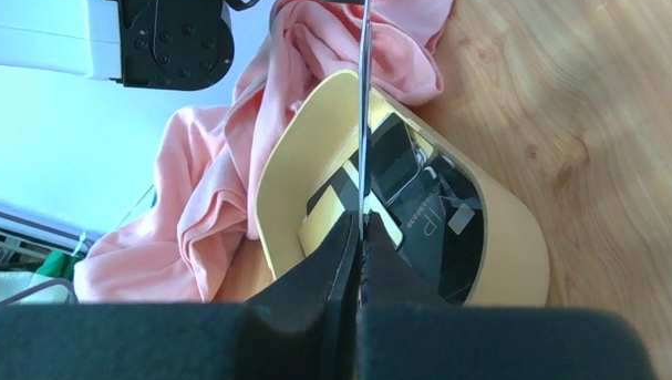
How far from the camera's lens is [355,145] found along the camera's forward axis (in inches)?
11.13

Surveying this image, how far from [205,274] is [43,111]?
17.02 inches

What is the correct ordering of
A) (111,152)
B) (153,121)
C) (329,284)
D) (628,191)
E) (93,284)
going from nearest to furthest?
(329,284) < (628,191) < (93,284) < (153,121) < (111,152)

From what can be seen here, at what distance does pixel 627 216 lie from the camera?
148 millimetres

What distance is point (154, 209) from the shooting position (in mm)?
411

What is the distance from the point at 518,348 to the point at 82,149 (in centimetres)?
74.1

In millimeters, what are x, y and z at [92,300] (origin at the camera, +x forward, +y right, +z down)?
(346, -165, 75)

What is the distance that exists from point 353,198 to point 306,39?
134mm

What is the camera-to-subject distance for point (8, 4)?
25.0cm

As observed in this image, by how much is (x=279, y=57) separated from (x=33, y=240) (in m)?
0.667

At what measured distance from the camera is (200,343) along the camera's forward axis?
0.034 meters

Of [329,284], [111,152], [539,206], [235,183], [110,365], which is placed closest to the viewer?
[110,365]

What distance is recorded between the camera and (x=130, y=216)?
77.5 centimetres

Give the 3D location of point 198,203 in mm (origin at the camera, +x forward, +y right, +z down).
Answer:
(335, -92, 8)

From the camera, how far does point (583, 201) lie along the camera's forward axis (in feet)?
0.534

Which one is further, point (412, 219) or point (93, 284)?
point (93, 284)

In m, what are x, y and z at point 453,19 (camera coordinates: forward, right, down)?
(0.274, 0.071, -0.102)

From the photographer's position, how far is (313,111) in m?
0.287

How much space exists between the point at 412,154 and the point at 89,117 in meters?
0.541

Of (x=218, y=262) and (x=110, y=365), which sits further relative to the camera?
(x=218, y=262)

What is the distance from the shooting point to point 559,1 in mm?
208

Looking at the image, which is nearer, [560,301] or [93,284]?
[560,301]

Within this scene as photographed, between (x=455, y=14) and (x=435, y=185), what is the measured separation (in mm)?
131
